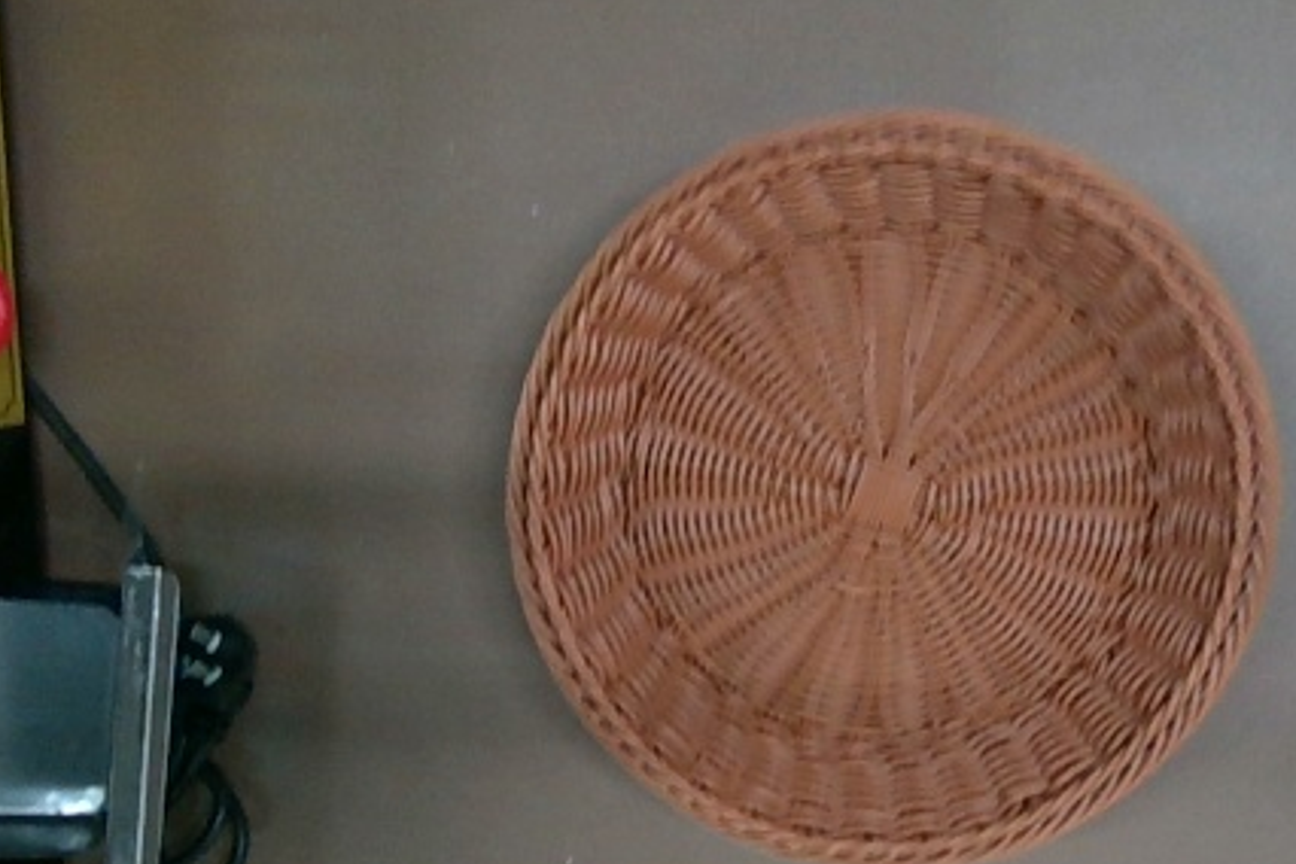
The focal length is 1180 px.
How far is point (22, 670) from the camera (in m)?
0.465
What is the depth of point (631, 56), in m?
0.478
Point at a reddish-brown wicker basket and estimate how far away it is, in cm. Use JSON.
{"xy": [895, 473], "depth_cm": 49.1}
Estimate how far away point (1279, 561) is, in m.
0.500
